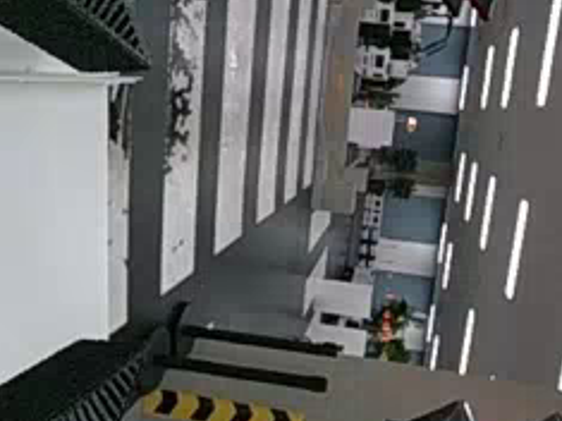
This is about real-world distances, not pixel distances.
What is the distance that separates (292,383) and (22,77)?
2.180 m

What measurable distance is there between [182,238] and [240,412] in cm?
95.4

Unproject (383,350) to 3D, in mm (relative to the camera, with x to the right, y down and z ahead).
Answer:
(2206, 2985, 10912)

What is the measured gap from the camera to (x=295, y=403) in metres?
2.666

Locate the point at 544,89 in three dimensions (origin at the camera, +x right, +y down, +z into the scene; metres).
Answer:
(3.101, -1.428, 5.800)

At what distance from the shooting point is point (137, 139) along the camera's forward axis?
7.486ft

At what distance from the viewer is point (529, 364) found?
509.9 cm

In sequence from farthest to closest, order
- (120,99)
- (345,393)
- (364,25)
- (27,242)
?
(364,25) > (345,393) > (120,99) > (27,242)

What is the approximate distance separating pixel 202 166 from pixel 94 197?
2.385 metres

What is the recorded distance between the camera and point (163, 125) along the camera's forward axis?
248.5 centimetres

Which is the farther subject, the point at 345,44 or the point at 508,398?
the point at 345,44

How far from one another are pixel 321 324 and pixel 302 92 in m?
3.754

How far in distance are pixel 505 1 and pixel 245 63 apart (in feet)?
24.321

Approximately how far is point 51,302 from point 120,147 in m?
1.629

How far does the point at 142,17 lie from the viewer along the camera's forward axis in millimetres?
2173

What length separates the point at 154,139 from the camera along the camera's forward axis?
241.8 centimetres

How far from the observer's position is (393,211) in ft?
47.552

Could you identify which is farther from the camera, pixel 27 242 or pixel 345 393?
pixel 345 393

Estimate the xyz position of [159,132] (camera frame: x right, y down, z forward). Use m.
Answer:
(-0.554, -0.360, 2.460)

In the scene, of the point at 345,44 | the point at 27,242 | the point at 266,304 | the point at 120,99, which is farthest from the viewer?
the point at 345,44

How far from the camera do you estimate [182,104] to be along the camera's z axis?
2664 mm

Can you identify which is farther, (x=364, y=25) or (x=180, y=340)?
(x=364, y=25)

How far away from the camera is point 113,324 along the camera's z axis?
89.45 inches
